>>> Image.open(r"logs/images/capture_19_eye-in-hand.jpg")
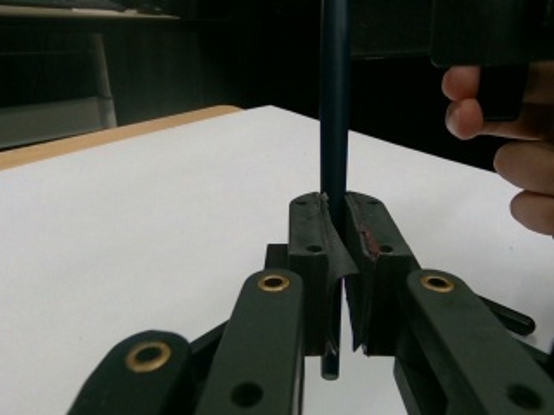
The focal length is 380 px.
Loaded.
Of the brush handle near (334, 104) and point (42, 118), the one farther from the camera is point (42, 118).
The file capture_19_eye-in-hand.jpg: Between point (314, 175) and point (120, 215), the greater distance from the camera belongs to point (314, 175).
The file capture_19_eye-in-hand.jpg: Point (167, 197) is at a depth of 34.2 centimetres.
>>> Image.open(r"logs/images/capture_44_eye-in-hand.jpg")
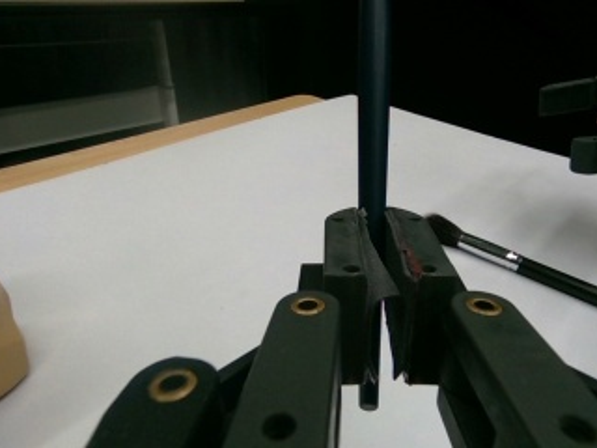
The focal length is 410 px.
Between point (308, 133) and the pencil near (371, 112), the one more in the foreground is the pencil near (371, 112).
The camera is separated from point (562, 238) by 32.1 centimetres.
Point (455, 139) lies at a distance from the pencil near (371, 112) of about 47.0 centimetres.
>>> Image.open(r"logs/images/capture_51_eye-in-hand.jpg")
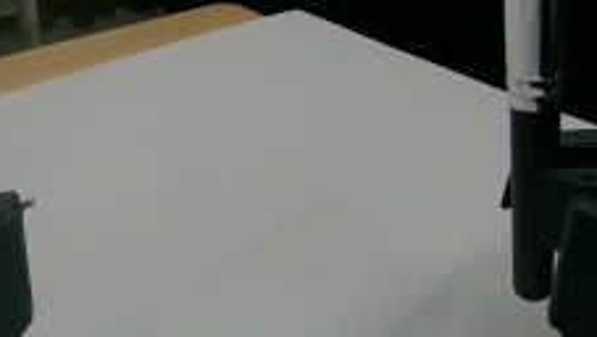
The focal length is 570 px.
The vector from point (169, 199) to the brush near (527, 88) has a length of 22.6 centimetres.
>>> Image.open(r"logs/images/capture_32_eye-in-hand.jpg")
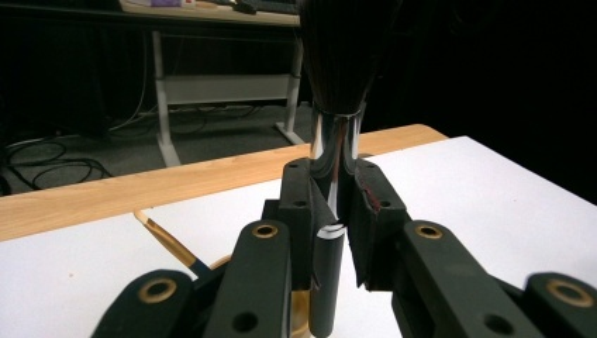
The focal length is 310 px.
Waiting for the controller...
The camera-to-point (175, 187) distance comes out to 38.7 centimetres.
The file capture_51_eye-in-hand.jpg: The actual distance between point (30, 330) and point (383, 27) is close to 123.6 centimetres.
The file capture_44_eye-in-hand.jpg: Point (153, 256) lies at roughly 29.1 centimetres from the camera.
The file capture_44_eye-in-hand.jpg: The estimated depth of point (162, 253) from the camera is 29.5 centimetres.
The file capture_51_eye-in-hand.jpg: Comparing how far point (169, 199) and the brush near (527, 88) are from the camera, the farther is point (169, 199).
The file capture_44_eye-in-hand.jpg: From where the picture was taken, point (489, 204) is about 36.4 centimetres away.
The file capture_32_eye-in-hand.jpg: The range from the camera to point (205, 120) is 201.5 centimetres.
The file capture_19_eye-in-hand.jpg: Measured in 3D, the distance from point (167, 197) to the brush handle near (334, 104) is 28.1 centimetres.
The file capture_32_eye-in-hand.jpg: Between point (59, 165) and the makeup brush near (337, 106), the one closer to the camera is the makeup brush near (337, 106).
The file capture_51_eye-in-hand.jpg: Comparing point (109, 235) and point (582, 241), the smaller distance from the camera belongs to point (582, 241).
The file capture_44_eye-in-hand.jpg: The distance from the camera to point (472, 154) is 46.7 centimetres.
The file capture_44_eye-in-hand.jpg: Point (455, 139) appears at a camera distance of 50.5 centimetres.
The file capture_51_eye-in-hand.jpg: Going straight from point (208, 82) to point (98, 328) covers 26.0 centimetres.
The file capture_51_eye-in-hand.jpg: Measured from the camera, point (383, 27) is 136.3 centimetres away.
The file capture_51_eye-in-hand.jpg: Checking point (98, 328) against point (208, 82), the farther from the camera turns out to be point (208, 82).
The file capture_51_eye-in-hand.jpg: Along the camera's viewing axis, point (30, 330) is 23.3 centimetres out.
